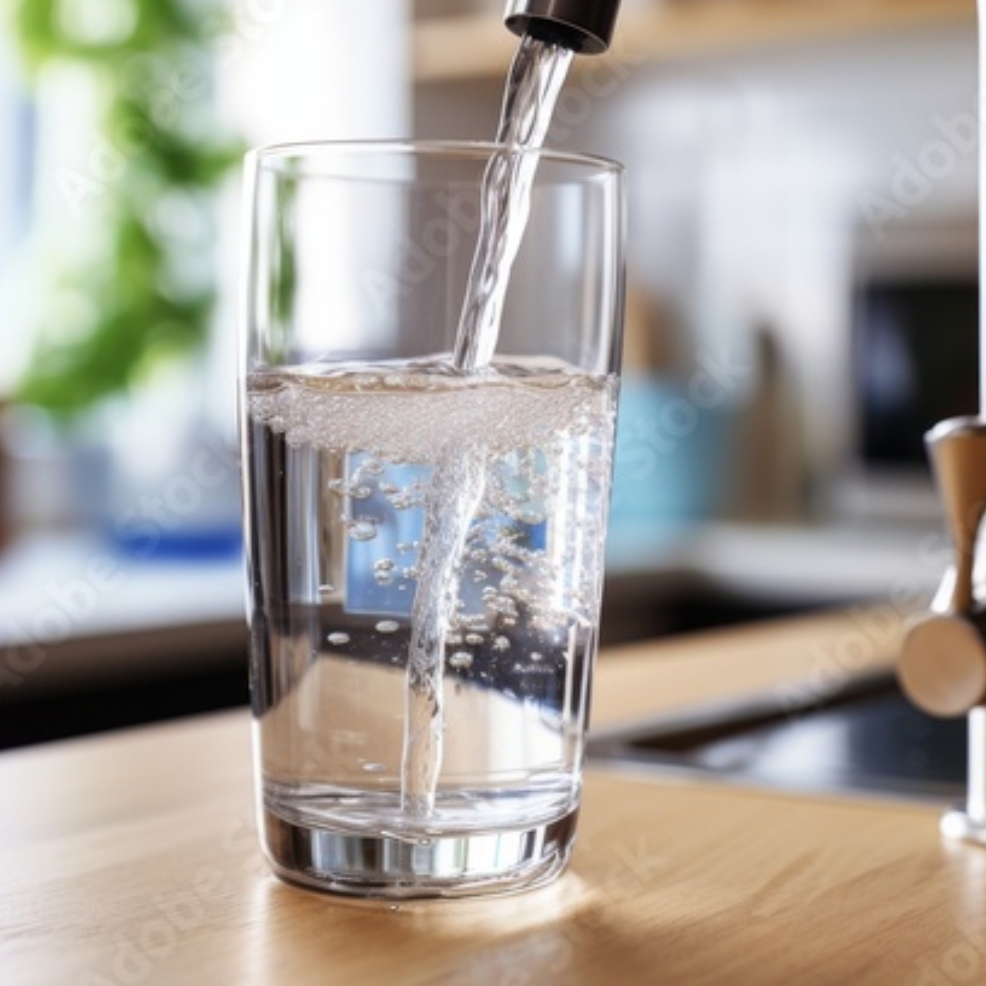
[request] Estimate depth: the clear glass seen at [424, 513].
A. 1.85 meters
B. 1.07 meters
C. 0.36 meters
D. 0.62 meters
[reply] D
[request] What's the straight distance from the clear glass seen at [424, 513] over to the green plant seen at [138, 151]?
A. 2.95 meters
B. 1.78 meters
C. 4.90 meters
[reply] B
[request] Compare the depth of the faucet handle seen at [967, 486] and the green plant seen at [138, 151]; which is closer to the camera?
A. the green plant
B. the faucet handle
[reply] B
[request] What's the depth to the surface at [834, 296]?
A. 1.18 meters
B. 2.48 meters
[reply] B
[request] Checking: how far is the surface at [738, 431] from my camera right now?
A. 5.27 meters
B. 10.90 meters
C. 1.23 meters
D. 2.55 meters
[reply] D
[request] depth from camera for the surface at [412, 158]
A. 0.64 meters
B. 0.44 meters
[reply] A
